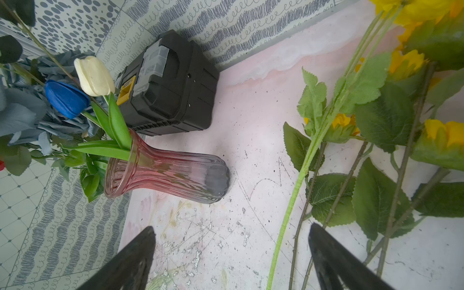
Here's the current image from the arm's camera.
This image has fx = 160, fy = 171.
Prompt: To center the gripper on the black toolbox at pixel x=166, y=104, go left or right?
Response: Confirmed: left.

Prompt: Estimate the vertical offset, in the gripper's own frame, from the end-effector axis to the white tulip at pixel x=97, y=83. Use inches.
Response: It's 2.3 in up.

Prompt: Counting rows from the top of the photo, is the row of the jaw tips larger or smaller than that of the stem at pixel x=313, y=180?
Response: The row number is larger for the jaw tips.

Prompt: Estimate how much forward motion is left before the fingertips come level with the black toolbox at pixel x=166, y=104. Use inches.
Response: Estimated 11.8 in.

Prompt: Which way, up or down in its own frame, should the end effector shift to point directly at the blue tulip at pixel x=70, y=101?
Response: It's up in the gripper's frame.

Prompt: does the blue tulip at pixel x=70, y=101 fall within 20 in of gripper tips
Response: yep

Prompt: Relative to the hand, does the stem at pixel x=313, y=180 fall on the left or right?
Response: Right, as far as I can tell.

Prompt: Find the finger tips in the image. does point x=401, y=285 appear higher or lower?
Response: Point x=401, y=285 is lower in the image.

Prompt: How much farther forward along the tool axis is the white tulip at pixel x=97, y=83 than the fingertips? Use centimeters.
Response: Close to 14.2 cm.

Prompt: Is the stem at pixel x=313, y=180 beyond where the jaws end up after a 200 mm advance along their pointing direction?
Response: nope

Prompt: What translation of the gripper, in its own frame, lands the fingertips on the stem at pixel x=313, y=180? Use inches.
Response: Go 5.0 in right, 2.9 in down and 5.4 in forward.

